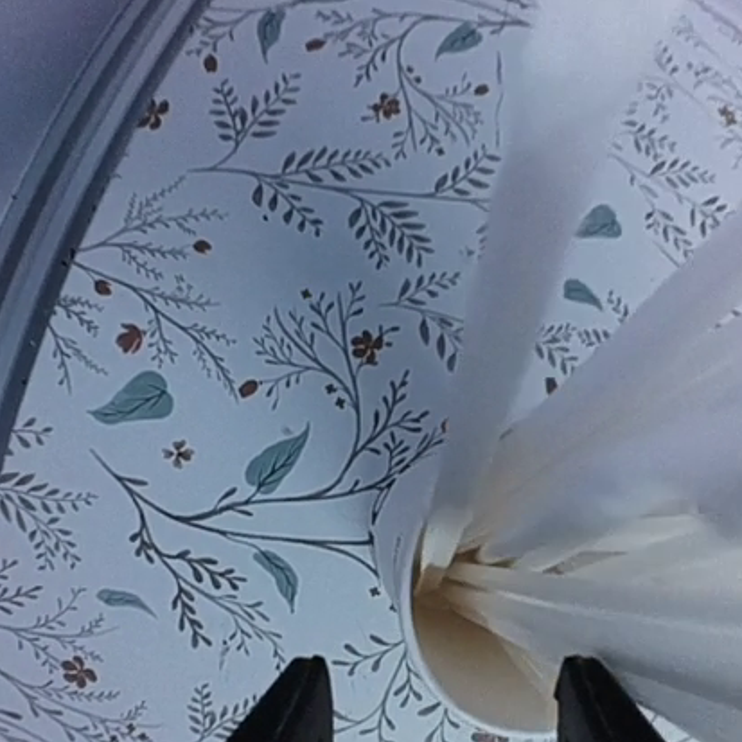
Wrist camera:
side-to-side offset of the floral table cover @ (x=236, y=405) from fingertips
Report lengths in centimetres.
Around 8.2cm to the left.

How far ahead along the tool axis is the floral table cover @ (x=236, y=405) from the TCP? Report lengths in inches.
I'd say 5.5in.

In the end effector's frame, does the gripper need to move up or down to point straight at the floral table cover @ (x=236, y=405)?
It's down.

